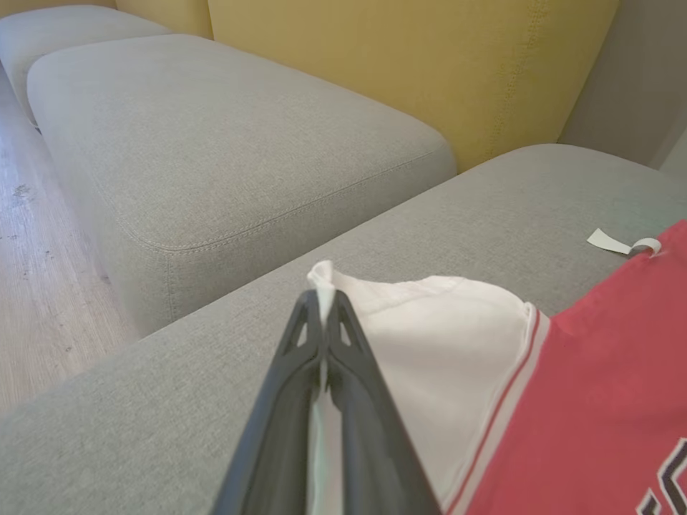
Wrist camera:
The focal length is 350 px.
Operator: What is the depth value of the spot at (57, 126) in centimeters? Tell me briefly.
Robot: Estimated at 62.2cm.
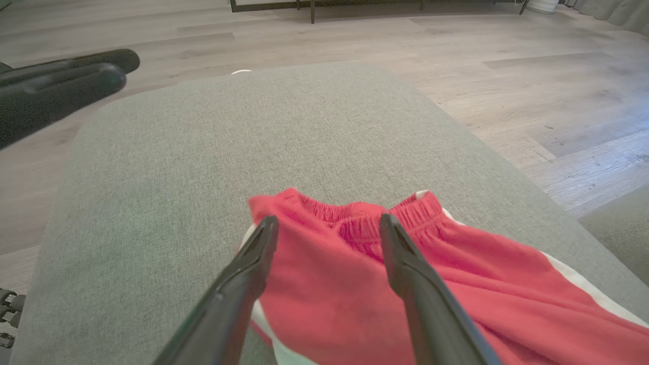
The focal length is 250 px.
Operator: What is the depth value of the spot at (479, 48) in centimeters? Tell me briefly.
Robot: Estimated at 148.8cm.
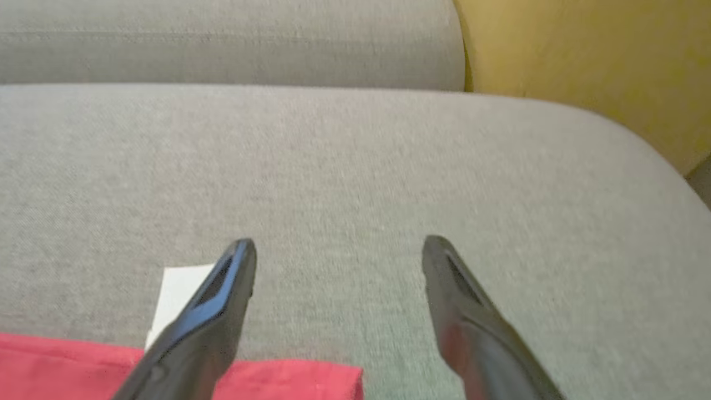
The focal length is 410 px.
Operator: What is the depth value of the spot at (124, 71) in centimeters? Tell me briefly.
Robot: Estimated at 37.9cm.
